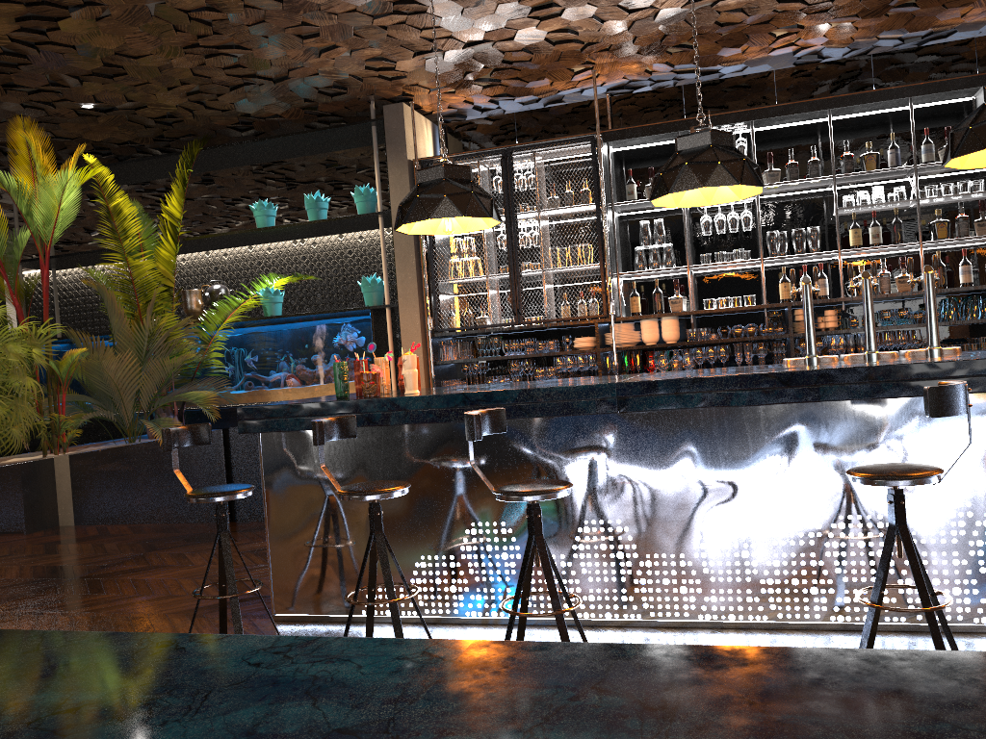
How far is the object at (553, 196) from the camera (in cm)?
727.9
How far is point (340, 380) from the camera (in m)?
4.561
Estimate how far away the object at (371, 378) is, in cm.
454.9
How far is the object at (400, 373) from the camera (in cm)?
476.8
